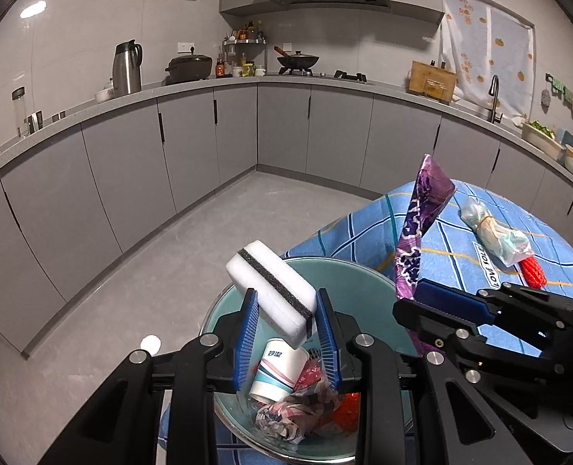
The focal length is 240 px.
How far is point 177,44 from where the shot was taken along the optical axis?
1223 millimetres

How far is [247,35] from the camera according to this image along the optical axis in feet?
5.079

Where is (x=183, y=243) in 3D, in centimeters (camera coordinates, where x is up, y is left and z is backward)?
(-5.6, 53.9, -117.2)

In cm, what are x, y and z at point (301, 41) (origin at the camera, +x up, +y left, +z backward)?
(165.2, -13.4, -156.9)

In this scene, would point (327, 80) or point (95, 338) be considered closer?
point (95, 338)

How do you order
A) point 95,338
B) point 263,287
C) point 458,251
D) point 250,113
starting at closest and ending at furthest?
point 263,287, point 458,251, point 95,338, point 250,113

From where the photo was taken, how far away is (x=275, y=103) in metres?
1.488

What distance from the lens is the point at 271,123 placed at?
159.1cm

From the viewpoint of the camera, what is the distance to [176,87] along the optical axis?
2.935 feet

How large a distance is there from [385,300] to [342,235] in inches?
7.10

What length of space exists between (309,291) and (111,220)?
3.554 ft

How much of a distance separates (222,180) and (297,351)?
140.5cm

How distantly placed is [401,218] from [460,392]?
309 millimetres

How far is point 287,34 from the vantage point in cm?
156.9

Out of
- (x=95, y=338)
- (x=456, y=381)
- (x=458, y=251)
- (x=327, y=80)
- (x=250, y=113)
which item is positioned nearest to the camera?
(x=456, y=381)

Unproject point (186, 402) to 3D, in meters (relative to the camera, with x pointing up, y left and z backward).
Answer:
(-0.046, 0.027, -0.048)

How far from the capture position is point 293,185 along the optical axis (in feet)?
5.611

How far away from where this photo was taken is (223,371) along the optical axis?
0.065 m

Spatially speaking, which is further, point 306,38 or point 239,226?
point 306,38

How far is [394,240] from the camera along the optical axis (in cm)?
29.2

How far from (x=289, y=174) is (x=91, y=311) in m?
1.569

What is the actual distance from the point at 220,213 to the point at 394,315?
4.497 ft

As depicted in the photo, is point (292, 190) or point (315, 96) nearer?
point (315, 96)
